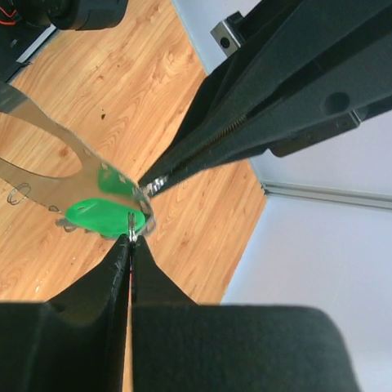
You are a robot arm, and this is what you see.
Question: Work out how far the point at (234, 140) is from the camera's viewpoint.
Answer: ~0.146 m.

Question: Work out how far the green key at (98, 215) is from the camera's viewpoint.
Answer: ~0.162 m.

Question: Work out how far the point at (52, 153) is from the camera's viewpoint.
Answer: ~0.466 m.

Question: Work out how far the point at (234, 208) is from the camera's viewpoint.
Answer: ~0.892 m.

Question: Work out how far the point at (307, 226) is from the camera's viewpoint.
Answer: ~0.968 m.

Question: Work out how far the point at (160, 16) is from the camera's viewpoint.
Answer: ~0.602 m.

